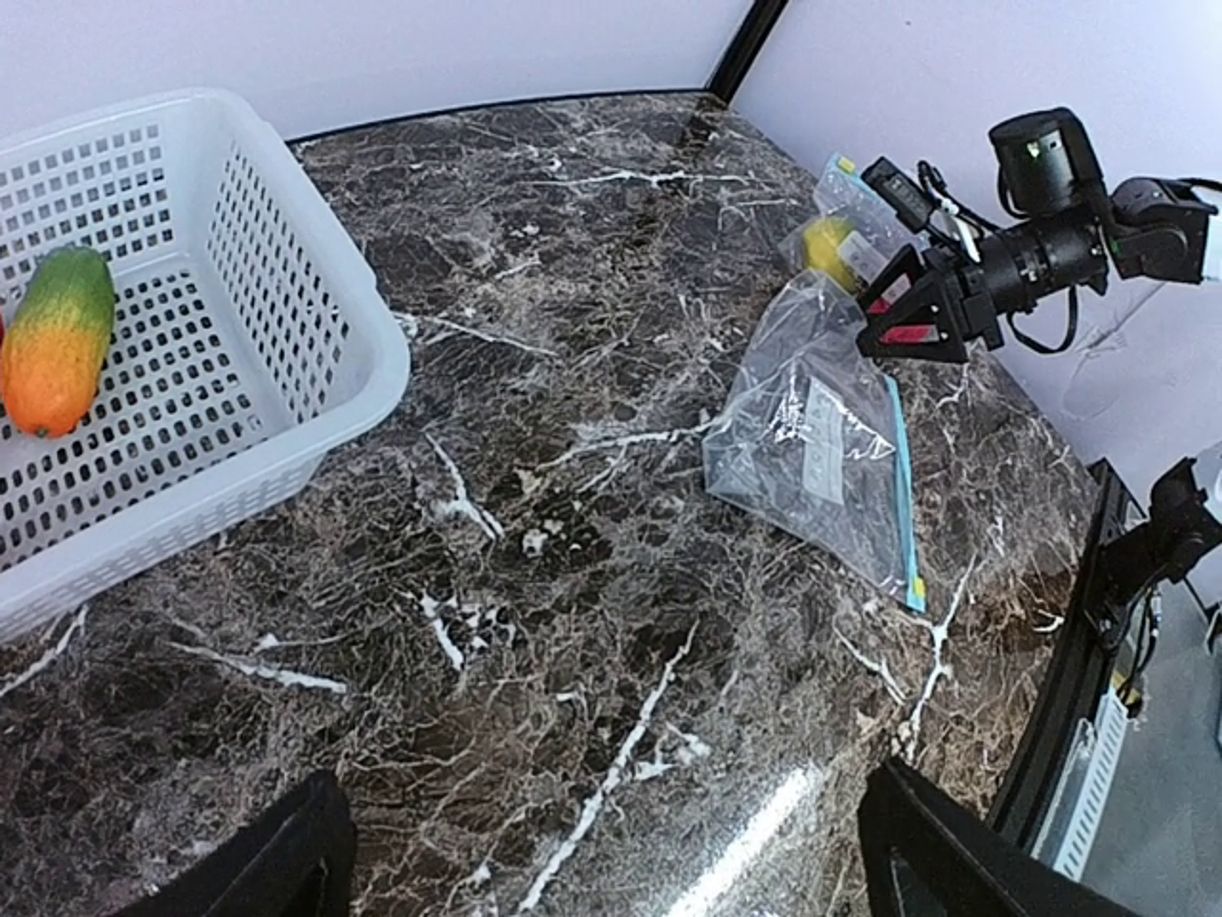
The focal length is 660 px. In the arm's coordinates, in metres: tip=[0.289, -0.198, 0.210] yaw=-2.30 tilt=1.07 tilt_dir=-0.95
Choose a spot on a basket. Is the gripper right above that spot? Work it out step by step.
Basket: pixel (260, 348)
Spot straight below the gripper: (443, 837)
Error right in the picture ≈ -0.126 m
Error up in the picture ≈ 0.220 m
Picture right, in the arm's axes = (cos(yaw), sin(yaw)) = (cos(-2.30), sin(-2.30)) = (-0.666, -0.746)
Picture up, in the arm's axes = (-sin(yaw), cos(yaw)) = (0.746, -0.666)
Move = error right × picture right + error up × picture up = -0.126 × (-0.666, -0.746) + 0.220 × (0.746, -0.666) = (0.248, -0.053) m
Target = tip + move = (0.289, -0.198) + (0.248, -0.053) = (0.537, -0.251) m
Distance to move = √(0.248² + (-0.053)²) = 0.254 m
Lined up (within 0.02 m)? 0.254 ≥ 0.02, so no
